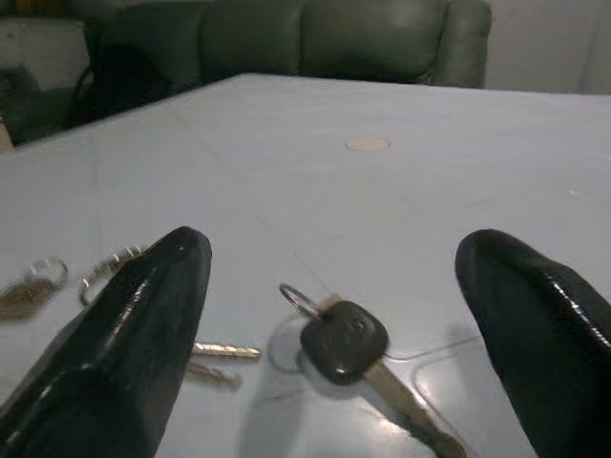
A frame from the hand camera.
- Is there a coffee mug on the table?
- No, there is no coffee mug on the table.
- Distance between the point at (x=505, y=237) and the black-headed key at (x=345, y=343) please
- approx. 8.8 cm
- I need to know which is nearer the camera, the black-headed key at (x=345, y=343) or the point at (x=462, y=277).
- the point at (x=462, y=277)
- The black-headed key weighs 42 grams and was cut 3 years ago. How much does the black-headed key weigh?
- The black-headed key weighs 42 grams.
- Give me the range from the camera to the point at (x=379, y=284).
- approx. 20.2 cm
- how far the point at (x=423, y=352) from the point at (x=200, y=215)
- approx. 18.2 cm
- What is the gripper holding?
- The gripper isn't holding anything; its fingers are open.
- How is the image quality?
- Dim, grainy and slightly blurry.
